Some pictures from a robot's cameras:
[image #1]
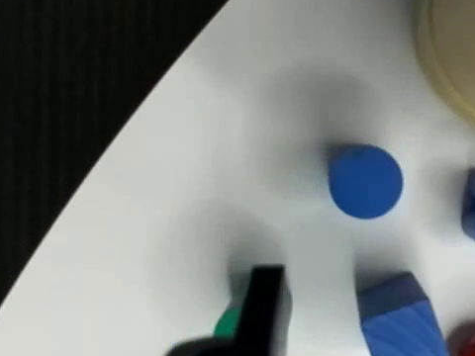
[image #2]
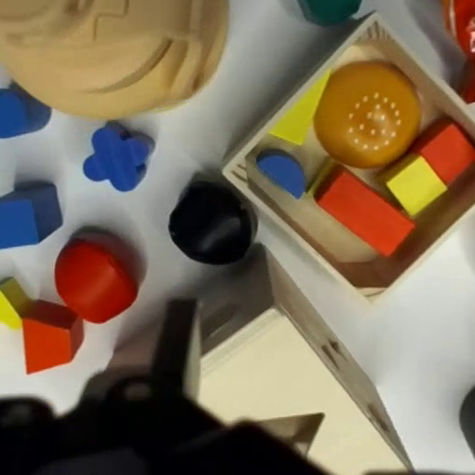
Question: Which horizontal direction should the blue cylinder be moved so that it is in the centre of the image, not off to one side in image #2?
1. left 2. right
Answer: 2

